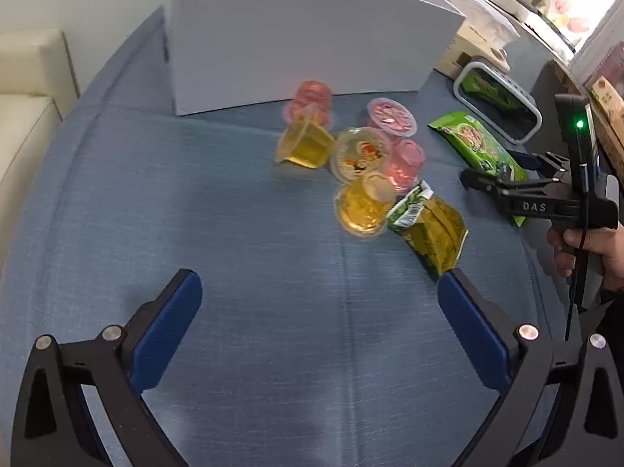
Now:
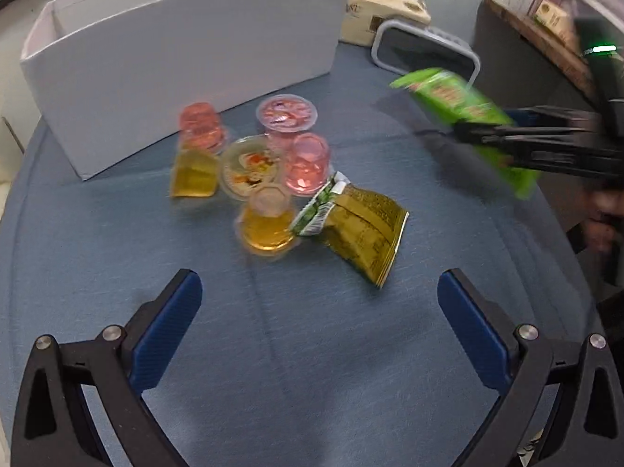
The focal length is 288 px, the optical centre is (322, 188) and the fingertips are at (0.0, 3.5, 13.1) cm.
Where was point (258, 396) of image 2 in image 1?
[327, 360]
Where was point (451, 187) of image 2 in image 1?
[500, 220]
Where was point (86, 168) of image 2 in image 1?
[186, 104]
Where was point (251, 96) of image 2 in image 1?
[356, 91]
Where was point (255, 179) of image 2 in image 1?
[361, 165]
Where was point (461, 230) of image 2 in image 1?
[501, 258]
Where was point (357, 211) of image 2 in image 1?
[439, 217]
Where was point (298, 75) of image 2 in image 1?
[395, 86]
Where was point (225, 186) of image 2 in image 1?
[334, 164]
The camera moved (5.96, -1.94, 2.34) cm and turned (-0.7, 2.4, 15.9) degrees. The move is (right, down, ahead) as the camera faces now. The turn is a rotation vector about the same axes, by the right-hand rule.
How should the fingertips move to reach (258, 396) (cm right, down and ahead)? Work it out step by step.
Same point in image 1: (327, 360)
Lens distortion: too large to triangulate
Depth ≈ 12.6 cm
Right of the camera ≈ -3.5 cm
Down from the camera ≈ 11.6 cm
Offset = (right, down, depth) − fingertips = (-3.5, 11.6, 12.6) − (0.0, 3.5, 13.1) = (-3.5, 8.1, -0.5) cm
Is that point where the fingertips would close? no
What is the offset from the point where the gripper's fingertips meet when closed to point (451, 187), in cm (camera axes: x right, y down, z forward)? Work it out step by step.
Same point in image 1: (500, 220)
Lens distortion: too large to triangulate
Depth ≈ 24.3 cm
Right of the camera ≈ 11.7 cm
Down from the camera ≈ -0.1 cm
Offset = (right, down, depth) − fingertips = (11.7, -0.1, 24.3) − (0.0, 3.5, 13.1) = (11.7, -3.6, 11.2) cm
Is that point where the fingertips would close? no
